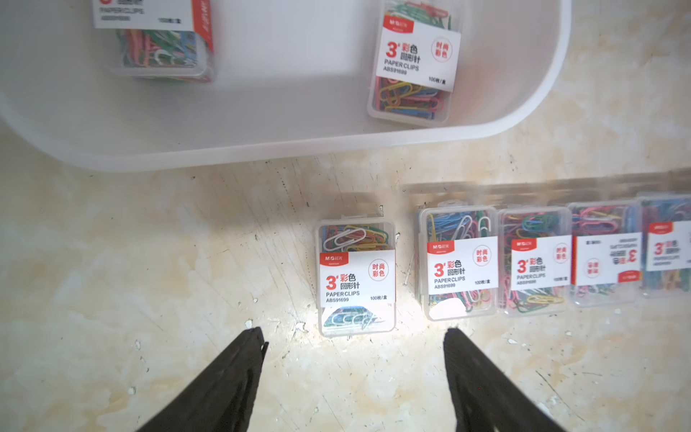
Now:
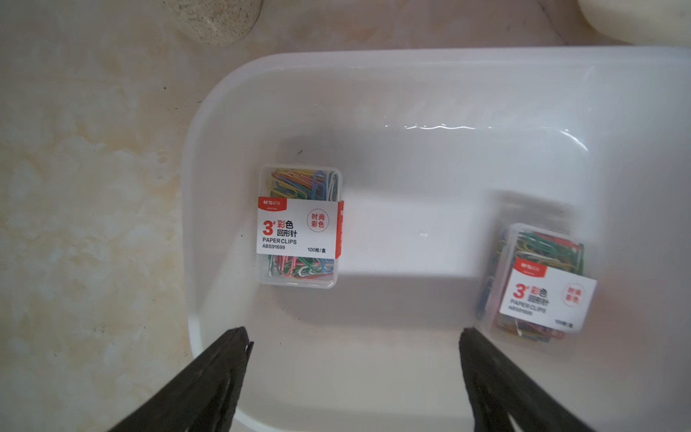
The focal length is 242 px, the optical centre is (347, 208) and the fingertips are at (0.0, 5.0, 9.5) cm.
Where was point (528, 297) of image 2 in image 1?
[400, 56]
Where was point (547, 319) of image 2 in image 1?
[421, 77]
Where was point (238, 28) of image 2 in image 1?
out of view
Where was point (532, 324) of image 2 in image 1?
[411, 89]
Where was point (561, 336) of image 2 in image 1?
[440, 105]
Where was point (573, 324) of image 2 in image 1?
[445, 80]
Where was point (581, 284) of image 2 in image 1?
[448, 38]
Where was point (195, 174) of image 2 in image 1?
out of view
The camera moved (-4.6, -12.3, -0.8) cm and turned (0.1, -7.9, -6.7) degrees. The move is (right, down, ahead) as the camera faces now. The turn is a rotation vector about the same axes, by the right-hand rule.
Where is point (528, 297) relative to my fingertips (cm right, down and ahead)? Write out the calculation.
Same point in image 1: (400, 56)
Lens distortion: small
Corrected for the turn = (400, 56) rotated by (-0.1, 7.9, 6.7) degrees = (455, 59)
Parallax in y = 59 - 297 = -238 px
Pixels from centre = 59 - 208 = -149 px
Depth = (focal length · move down - pixels from centre · move ahead) / parallax = (242 · (-12.3) - (-149) · (-0.8)) / (-238) = (-2976.6 - 119.2) / (-238) = -3095.8 / (-238) = 13.0 cm
Right of the camera ≈ 9.7 cm
Down from the camera ≈ 4.5 cm
From the fingertips = (right, down, depth) - fingertips = (9.7, 4.5, 13.0) - (0.0, 5.0, 9.5) = (9.7, -0.5, 3.5) cm
Between the fingers? no
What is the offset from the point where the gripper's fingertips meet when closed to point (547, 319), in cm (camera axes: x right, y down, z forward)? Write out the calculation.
Same point in image 1: (421, 77)
Lens distortion: small
Corrected for the turn = (421, 77) rotated by (-0.1, 7.9, 6.7) degrees = (475, 82)
Parallax in y = 82 - 319 = -237 px
Pixels from centre = 82 - 208 = -126 px
Depth = (focal length · move down - pixels from centre · move ahead) / parallax = (242 · (-12.3) - (-126) · (-0.8)) / (-237) = (-2976.6 - 100.8) / (-237) = -3077.4 / (-237) = 13.0 cm
Right of the camera ≈ 10.8 cm
Down from the camera ≈ 5.6 cm
From the fingertips = (right, down, depth) - fingertips = (10.8, 5.6, 13.0) - (0.0, 5.0, 9.5) = (10.8, 0.6, 3.5) cm
Between the fingers? no
